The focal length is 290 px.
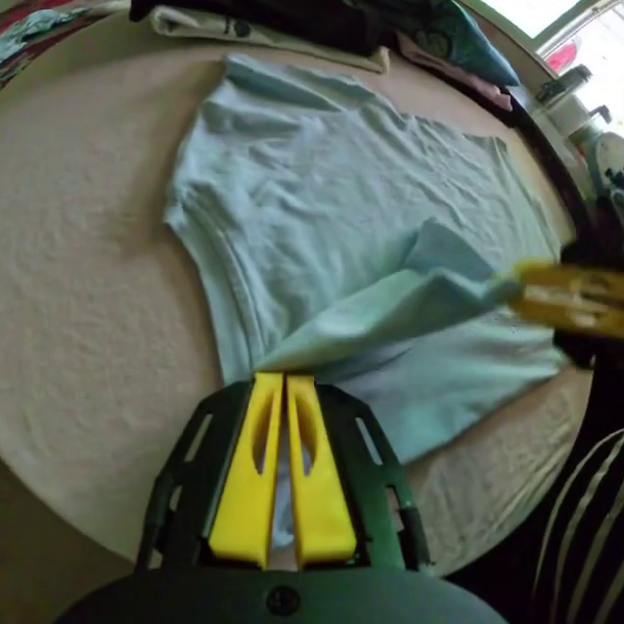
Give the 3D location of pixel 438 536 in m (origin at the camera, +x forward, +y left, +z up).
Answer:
(0.168, -0.106, -0.169)

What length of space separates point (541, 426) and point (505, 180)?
1.143ft

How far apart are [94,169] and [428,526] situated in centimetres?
37.1

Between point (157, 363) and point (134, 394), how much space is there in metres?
0.021

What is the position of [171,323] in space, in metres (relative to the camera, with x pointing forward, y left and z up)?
(0.152, 0.080, -0.004)

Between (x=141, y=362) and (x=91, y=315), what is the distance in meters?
0.044

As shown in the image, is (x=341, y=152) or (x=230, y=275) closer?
(x=230, y=275)

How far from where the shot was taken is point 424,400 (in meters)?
0.194

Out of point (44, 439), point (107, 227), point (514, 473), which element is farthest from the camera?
point (514, 473)

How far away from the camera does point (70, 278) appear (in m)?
0.139

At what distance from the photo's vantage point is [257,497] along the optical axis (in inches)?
2.46

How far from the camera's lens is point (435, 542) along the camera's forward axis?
0.545ft

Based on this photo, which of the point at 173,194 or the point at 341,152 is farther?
the point at 341,152

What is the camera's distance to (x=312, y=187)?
0.712 ft

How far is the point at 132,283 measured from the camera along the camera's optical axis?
0.152 m

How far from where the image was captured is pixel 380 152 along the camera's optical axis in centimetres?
26.6

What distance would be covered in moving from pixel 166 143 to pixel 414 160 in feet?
0.782

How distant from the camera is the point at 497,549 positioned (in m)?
0.188

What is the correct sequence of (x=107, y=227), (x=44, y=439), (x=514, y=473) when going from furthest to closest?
(x=514, y=473), (x=107, y=227), (x=44, y=439)

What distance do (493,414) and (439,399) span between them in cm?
7.6

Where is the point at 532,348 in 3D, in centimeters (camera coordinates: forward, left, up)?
(26.4, -24.2, -2.6)

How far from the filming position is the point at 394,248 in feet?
0.741

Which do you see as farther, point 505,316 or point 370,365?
point 505,316
